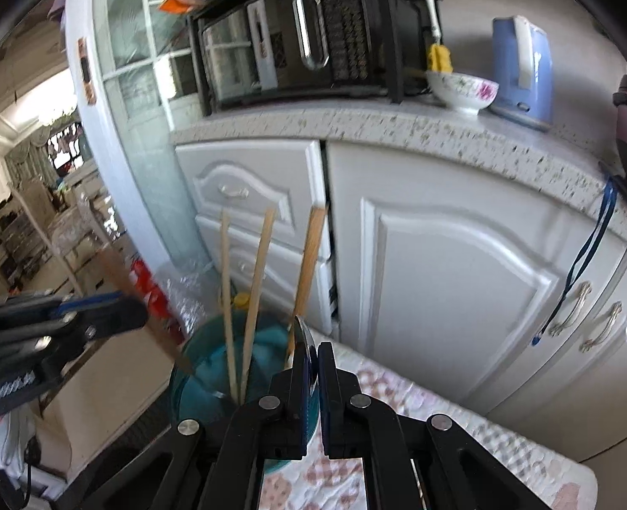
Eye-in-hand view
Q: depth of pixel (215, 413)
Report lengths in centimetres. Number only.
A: 18.5
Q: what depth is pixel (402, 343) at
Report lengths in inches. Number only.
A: 19.7
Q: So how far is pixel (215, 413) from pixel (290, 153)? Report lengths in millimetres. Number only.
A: 354
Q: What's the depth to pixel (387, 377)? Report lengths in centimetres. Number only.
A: 27.9
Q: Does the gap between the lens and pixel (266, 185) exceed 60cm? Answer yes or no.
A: no
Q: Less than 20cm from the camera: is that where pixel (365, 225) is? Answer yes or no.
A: no
